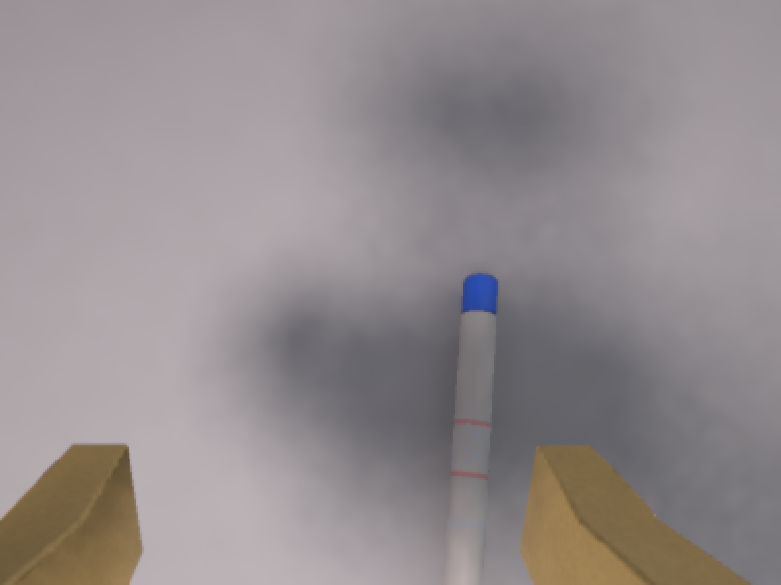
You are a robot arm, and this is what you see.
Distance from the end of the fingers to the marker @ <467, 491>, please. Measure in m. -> Around 0.102 m to the marker @ <467, 491>.
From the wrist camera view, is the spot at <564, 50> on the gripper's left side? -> No.
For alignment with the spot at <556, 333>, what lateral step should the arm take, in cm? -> 7.7 cm right to line up with the spot at <556, 333>.
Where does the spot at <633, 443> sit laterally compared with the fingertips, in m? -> Probably 0.098 m right.
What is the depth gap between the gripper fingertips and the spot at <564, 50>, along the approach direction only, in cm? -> About 18.2 cm, forward only.
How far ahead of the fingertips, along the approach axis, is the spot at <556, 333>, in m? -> Roughly 0.113 m.
